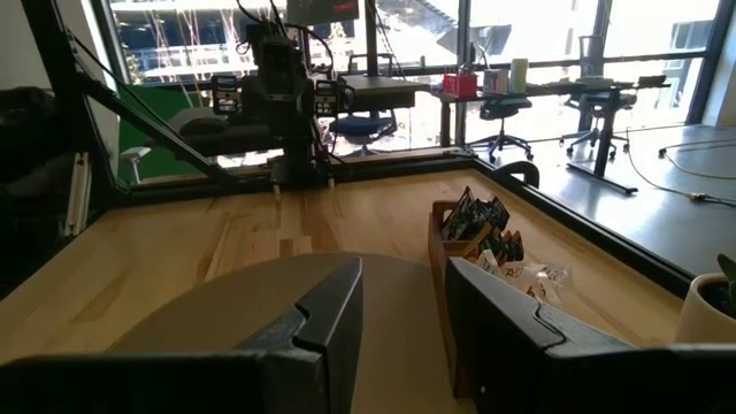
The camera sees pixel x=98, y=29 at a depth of two hundred fifty-nine centimetres.
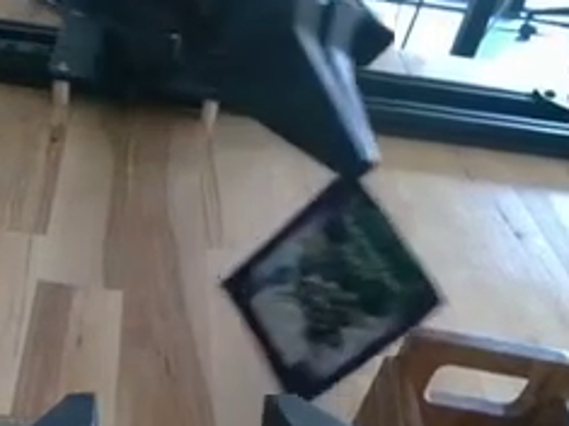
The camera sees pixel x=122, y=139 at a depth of fifty-two centimetres.
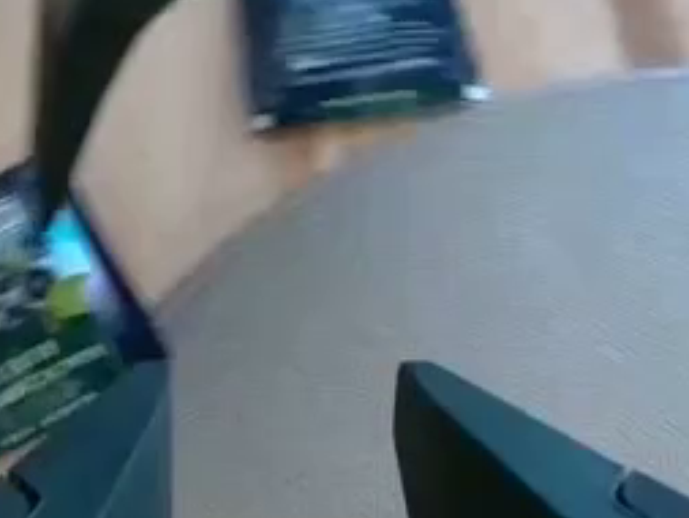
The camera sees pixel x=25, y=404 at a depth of twenty-one centimetres.
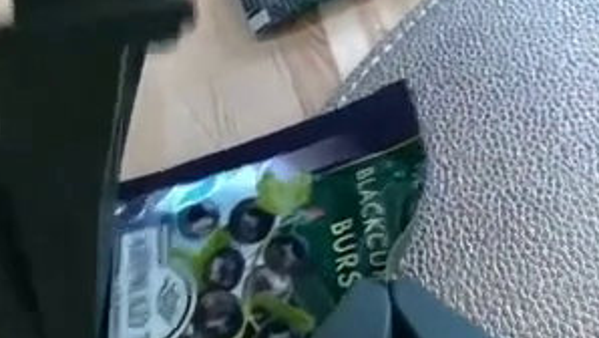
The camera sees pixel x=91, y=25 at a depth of nine centimetres.
